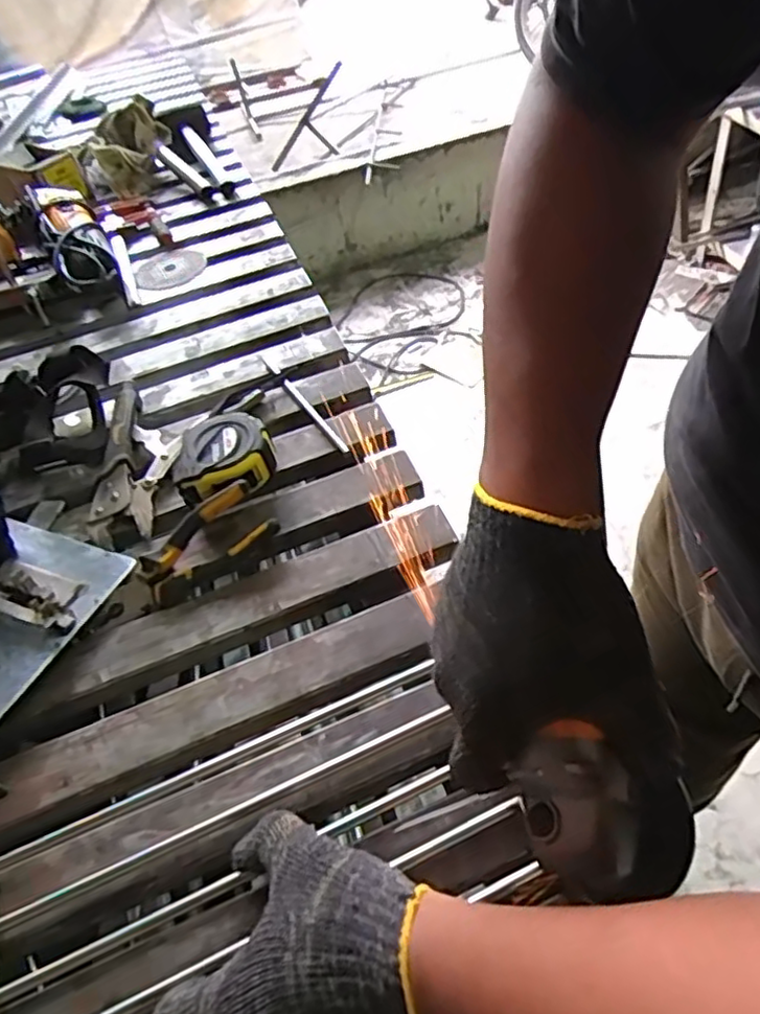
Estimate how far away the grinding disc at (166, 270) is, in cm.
94.9
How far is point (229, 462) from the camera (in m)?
0.62
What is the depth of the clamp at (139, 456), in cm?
66.8
